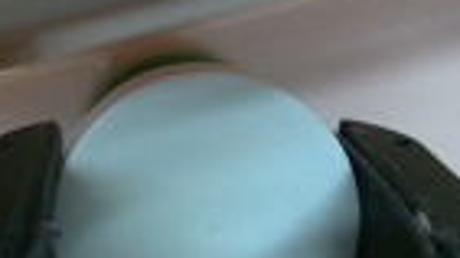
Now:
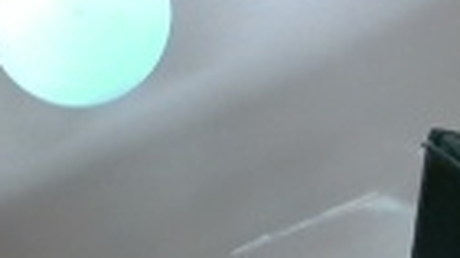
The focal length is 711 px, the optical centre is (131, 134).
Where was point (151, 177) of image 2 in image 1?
out of view
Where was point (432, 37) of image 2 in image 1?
out of view
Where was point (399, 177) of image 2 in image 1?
out of view
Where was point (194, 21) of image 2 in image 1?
hidden
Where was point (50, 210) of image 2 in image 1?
out of view
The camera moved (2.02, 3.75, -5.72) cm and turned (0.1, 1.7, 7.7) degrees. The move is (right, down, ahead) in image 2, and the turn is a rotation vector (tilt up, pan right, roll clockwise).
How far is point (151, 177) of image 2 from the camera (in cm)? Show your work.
Same point in image 1: out of view, so can't triangulate
Depth by eye ≈ 21.5 cm
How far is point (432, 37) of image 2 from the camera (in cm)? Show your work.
Same point in image 1: out of view, so can't triangulate
Depth by eye ≈ 21.6 cm
